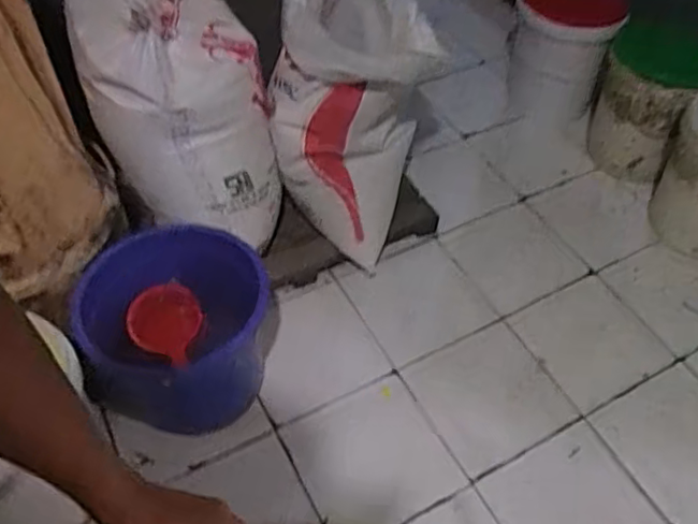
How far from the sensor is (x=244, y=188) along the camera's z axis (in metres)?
1.48

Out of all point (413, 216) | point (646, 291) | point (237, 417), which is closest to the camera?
point (237, 417)

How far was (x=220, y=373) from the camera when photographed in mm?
1381

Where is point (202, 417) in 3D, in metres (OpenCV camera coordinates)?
(-0.297, 0.316, 1.412)

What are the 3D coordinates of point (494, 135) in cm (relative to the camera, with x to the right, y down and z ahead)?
(44.0, -38.2, 202.3)

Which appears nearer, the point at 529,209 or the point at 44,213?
the point at 44,213

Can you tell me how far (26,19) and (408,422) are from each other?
1.06m

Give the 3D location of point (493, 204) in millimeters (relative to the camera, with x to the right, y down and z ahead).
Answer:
(407, -162, 1888)

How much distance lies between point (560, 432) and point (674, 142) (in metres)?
0.78

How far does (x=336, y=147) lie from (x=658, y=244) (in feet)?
2.77

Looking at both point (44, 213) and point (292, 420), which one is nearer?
point (44, 213)

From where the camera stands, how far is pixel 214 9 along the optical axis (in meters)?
1.44

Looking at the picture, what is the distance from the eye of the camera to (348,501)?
1.49 meters

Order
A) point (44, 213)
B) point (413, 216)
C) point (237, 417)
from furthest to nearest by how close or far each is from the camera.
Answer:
point (413, 216) → point (237, 417) → point (44, 213)

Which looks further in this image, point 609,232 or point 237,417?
point 609,232

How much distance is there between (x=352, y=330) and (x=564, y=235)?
1.958 ft

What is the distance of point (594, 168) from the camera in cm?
185.1

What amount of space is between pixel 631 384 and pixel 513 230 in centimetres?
47.9

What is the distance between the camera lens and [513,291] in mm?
1654

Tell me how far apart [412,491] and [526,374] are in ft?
1.20

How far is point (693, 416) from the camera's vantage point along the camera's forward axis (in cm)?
143.0

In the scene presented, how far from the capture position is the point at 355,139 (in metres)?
1.47

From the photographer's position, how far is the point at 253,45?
4.827 feet
